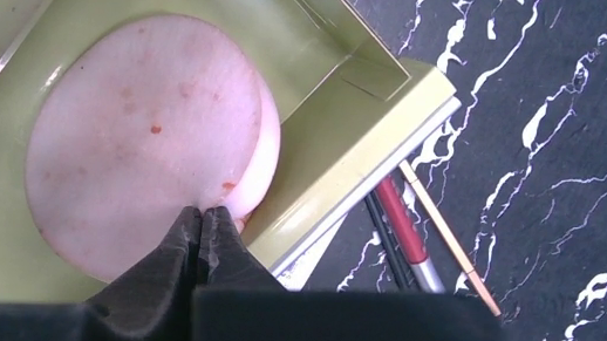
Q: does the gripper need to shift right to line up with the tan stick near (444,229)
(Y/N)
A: Y
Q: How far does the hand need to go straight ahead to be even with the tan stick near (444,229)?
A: roughly 7.7 centimeters
